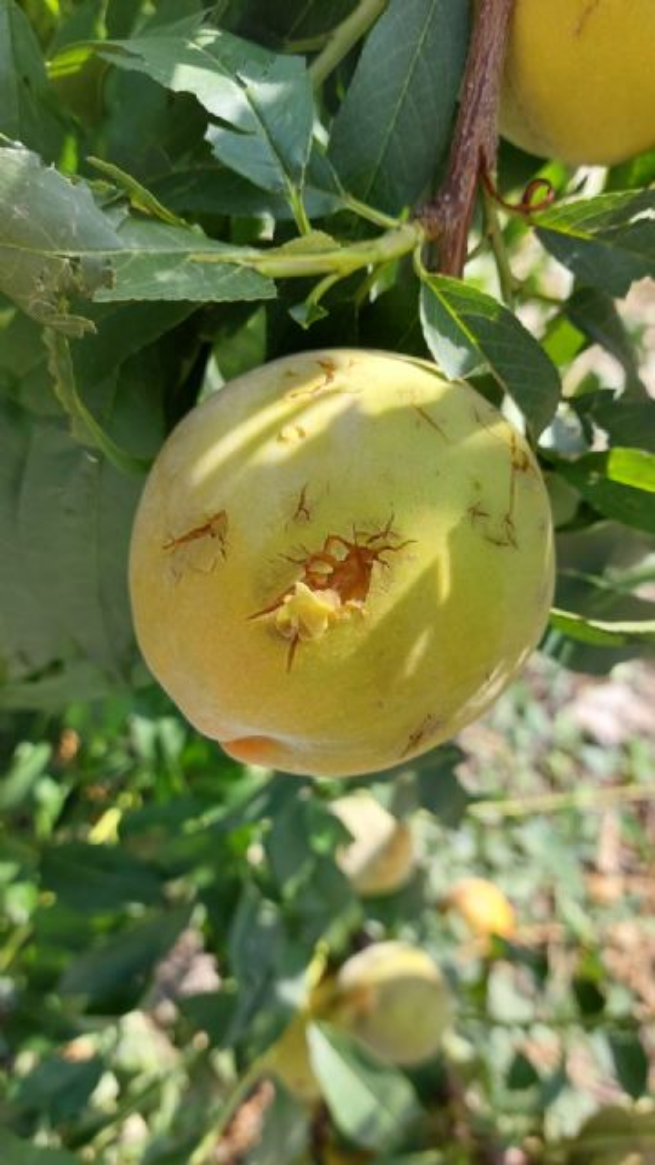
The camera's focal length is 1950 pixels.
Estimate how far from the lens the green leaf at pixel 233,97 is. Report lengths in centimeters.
The camera is 33.3 cm from the green leaf at pixel 233,97.
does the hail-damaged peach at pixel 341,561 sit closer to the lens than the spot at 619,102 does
Yes.
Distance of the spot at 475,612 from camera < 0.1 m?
No.
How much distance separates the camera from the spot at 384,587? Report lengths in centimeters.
30.1 cm from the camera.
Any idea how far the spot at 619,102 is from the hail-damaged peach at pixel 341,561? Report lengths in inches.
The distance is about 4.4 in.
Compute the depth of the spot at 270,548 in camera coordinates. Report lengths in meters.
Maybe 0.300 m.
